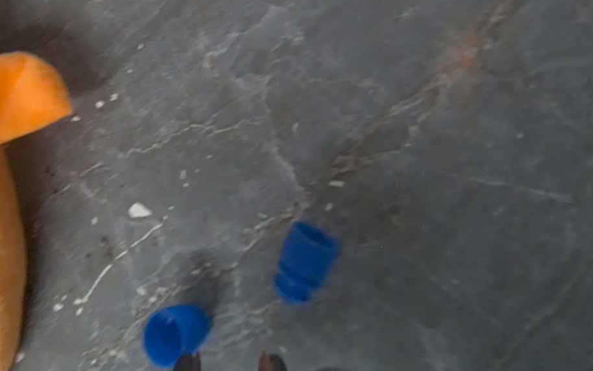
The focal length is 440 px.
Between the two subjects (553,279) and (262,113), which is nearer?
(553,279)

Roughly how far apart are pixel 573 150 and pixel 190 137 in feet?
0.383

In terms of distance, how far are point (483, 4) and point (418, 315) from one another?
87 millimetres

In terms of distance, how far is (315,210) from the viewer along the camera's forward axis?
0.473ft

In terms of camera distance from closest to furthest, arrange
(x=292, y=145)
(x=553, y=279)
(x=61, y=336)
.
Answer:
1. (x=553, y=279)
2. (x=292, y=145)
3. (x=61, y=336)

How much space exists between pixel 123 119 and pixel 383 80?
0.100m

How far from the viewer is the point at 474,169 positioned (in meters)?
0.133

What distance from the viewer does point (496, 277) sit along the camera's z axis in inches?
5.13

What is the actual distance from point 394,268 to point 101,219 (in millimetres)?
109

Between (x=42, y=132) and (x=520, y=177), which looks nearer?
(x=520, y=177)

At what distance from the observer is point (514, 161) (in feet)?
0.427

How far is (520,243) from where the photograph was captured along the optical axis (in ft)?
0.424

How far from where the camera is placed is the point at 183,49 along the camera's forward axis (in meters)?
0.160

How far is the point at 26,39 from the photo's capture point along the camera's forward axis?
0.184 metres

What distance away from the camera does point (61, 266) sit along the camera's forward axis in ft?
0.557

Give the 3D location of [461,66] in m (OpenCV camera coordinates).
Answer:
(0.048, -0.034, 0.135)

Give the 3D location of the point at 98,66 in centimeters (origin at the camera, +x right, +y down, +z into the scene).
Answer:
(-8.5, -4.7, 17.1)

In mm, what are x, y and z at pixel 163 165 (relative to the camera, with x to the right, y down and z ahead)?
(-51, -8, 160)

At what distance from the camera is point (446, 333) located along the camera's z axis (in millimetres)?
133

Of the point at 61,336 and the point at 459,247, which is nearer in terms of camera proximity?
the point at 459,247

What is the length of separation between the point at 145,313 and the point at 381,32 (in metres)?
0.123

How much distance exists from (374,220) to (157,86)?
9.3cm

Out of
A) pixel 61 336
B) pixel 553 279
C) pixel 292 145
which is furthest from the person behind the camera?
pixel 61 336
